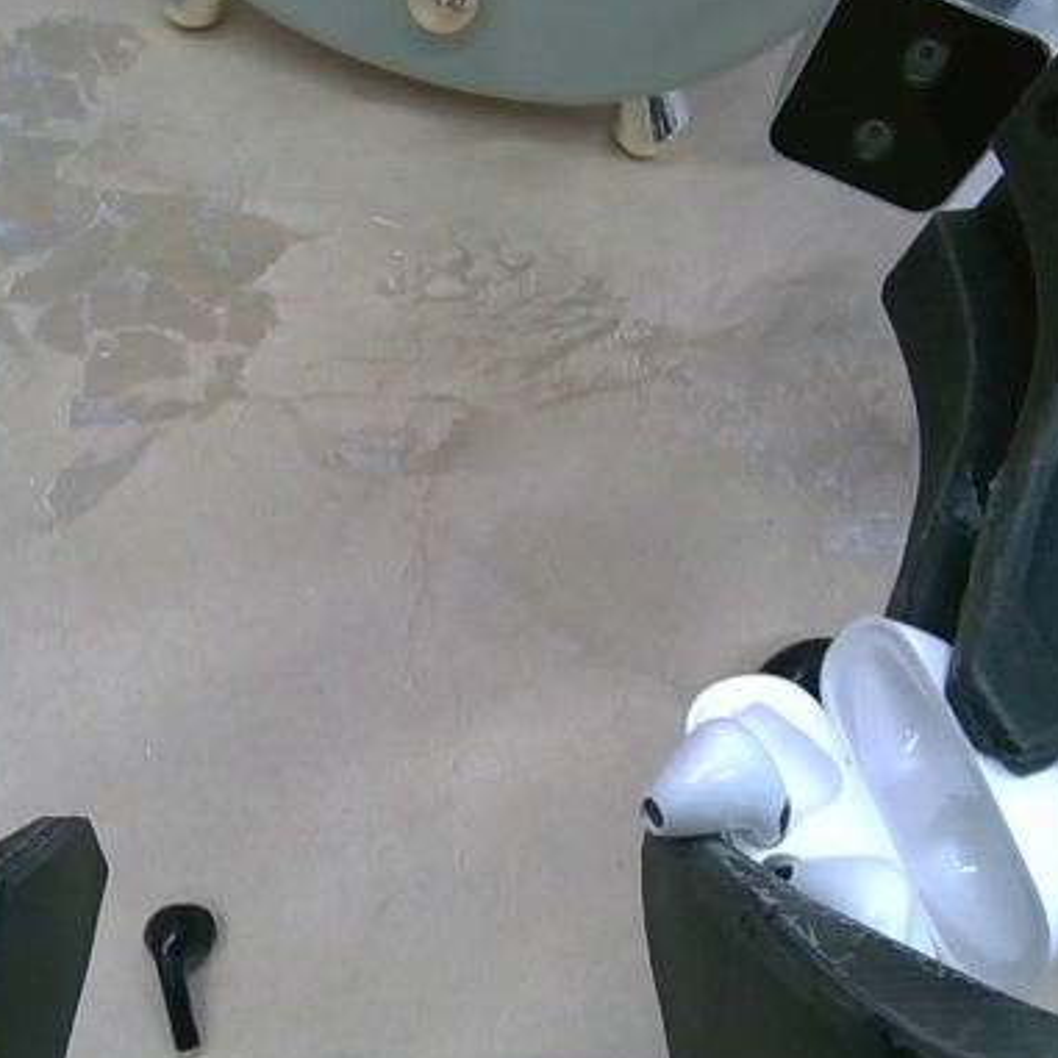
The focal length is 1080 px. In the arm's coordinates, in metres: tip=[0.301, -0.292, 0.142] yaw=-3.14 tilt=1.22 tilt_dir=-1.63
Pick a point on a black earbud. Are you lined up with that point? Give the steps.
Black earbud: pixel (181, 928)
Where the gripper would land if lowered straight down: (287, 950)
Error right in the picture ≈ -0.025 m
Error up in the picture ≈ 0.003 m
Picture right, in the arm's axes = (cos(yaw), sin(yaw)) = (cos(-3.14), sin(-3.14)) = (-1.000, -0.002)
Picture up, in the arm's axes = (-sin(yaw), cos(yaw)) = (0.002, -1.000)
Move = error right · picture right + error up · picture up = -0.025 · (-1.000, -0.002) + 0.003 · (0.002, -1.000) = (0.025, -0.003) m
Target = tip + move = (0.301, -0.292) + (0.025, -0.003) = (0.326, -0.295) m
Length of the move = √(0.025² + (-0.003)²) = 0.025 m
Lined up (within 0.02 m)? 0.025 ≥ 0.02, so no
